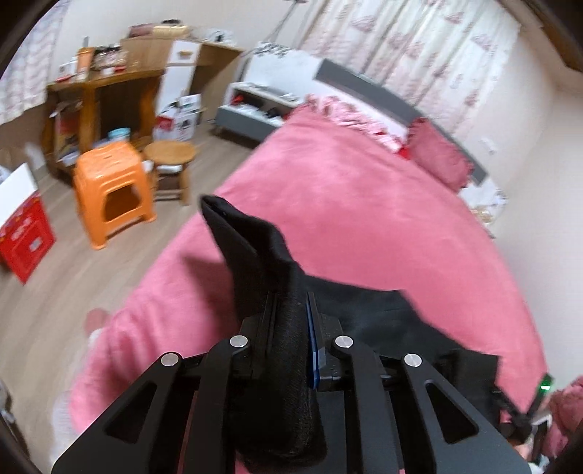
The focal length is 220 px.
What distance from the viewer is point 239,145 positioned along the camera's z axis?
5.156 feet

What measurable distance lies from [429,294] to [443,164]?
1.679 m

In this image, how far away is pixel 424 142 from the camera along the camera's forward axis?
1.456 meters

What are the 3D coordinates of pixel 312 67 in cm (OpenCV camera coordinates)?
(16.1, -135.6, 133.8)

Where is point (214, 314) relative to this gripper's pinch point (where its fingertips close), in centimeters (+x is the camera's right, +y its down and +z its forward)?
(-7.9, 3.8, 8.5)

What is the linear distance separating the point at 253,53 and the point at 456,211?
1.863 metres

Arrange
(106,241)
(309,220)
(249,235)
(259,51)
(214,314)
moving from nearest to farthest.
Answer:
(249,235) < (214,314) < (309,220) < (106,241) < (259,51)

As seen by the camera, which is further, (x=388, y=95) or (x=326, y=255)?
(x=388, y=95)

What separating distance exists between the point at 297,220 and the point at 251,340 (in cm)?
30.1

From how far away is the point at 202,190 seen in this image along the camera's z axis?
105.9 cm

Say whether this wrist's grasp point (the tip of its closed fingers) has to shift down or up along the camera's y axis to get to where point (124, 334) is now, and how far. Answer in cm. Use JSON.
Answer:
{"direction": "down", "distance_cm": 5.2}

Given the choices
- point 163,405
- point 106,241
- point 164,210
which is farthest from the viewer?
point 164,210

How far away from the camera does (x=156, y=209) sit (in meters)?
0.846

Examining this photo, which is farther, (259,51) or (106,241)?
(259,51)

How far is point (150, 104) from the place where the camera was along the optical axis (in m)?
0.835

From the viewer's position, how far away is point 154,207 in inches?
33.52

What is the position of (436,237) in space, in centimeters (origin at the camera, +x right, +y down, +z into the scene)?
(44.6, -2.1, 59.1)

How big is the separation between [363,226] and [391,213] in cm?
16.7

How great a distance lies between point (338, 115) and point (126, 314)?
146.3 centimetres

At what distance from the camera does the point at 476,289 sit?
49.6 centimetres

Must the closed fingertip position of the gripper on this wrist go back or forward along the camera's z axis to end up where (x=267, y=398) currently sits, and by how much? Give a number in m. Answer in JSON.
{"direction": "back", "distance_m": 0.070}

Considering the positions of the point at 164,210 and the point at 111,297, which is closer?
the point at 111,297

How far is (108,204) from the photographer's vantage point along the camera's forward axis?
0.660m

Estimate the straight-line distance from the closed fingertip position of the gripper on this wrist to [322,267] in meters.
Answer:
0.190

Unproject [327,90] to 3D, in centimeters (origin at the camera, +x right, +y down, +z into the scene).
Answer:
(27.9, -119.5, 144.1)

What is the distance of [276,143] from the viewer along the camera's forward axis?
591mm

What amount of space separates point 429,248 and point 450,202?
95.1cm
